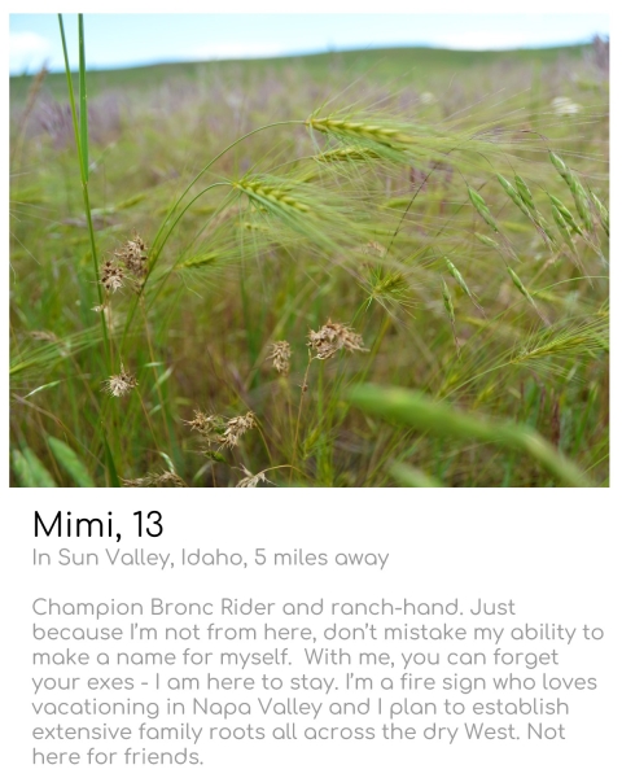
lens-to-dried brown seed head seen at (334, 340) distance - 43.5 cm
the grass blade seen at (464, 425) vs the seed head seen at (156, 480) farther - the seed head
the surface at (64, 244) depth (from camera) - 69.0 cm
